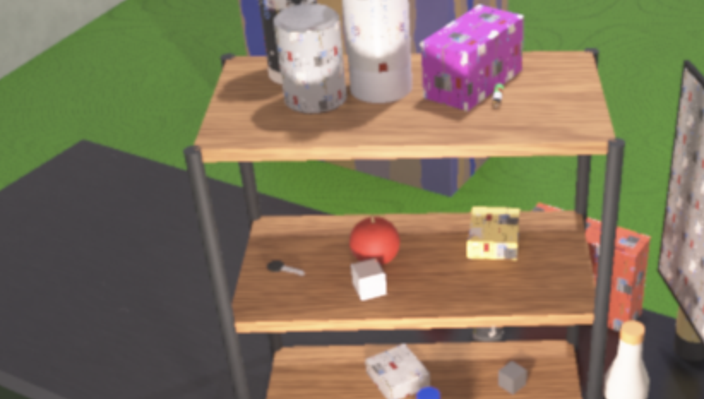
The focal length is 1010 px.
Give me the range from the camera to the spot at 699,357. ~1.55 metres.
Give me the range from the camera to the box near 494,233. ~1.38 metres.
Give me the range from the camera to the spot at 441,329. ~1.67 metres.
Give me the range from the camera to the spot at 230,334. ~1.31 metres.
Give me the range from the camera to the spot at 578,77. ~1.26 metres.
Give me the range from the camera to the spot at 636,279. ~1.58 metres.
